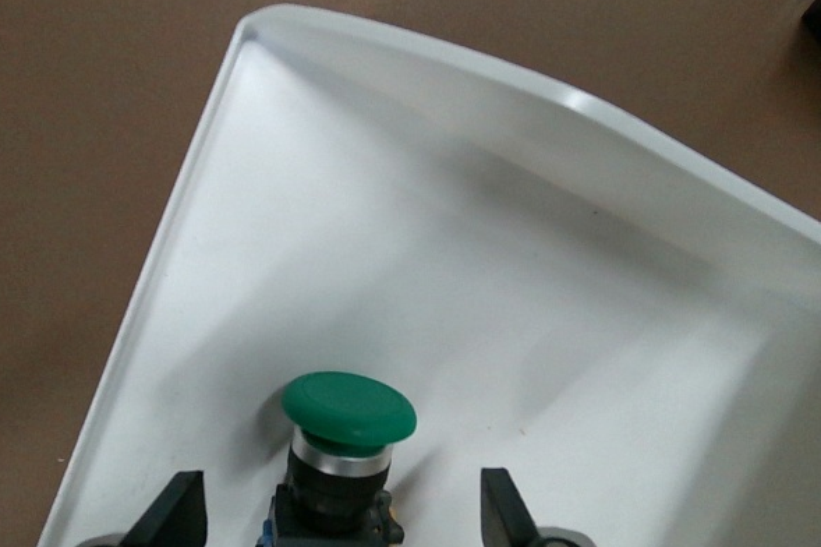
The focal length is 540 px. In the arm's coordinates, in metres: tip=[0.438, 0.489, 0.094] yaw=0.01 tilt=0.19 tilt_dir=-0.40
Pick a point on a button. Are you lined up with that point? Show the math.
Button: at (347, 419)
Spot straight below the gripper: (342, 484)
Offset right in the picture ≈ 0.000 m
Offset up in the picture ≈ 0.028 m
Picture right, in the arm's axes = (cos(yaw), sin(yaw)) = (cos(0.01), sin(0.01)) = (1.000, 0.010)
Picture up, in the arm's axes = (-sin(yaw), cos(yaw)) = (-0.010, 1.000)
Move = offset right × picture right + offset up × picture up = 0.000 × (1.000, 0.010) + 0.028 × (-0.010, 1.000) = (0.000, 0.028) m
Goal = tip + move = (0.438, 0.489) + (0.000, 0.028) = (0.438, 0.517) m
Length of the move = √(0.000² + 0.028²) = 0.028 m
Lined up (within 0.02 m)? 0.028 ≥ 0.02, so no
